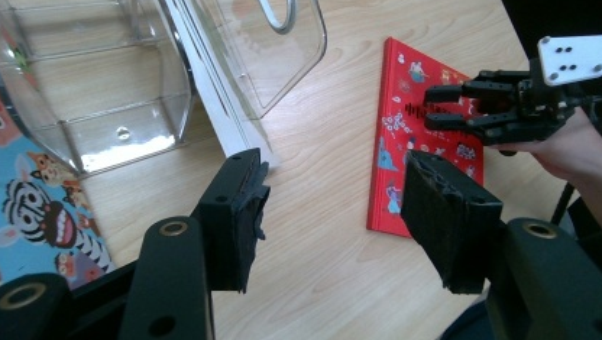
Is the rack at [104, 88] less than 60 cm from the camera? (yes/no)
Yes
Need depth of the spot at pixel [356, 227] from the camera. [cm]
It's roughly 33.9 cm from the lens.
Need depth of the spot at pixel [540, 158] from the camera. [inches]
Maybe 14.7 in.
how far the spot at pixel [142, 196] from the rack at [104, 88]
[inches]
Around 3.8 in, point to point.
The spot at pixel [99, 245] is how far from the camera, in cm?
Depth: 23.2 cm.
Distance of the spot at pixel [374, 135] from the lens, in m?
It's roughly 0.373 m from the lens.
